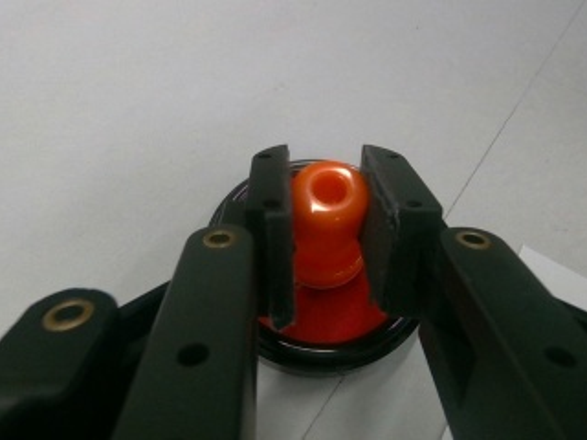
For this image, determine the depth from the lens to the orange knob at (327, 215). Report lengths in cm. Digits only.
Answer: 9.4
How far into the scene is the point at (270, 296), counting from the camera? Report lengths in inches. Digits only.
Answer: 3.1
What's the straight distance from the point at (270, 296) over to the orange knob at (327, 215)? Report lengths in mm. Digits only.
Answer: 25
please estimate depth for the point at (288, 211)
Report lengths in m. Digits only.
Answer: 0.075
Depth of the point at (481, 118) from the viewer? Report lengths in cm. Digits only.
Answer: 16.5
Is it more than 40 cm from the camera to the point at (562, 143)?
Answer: no
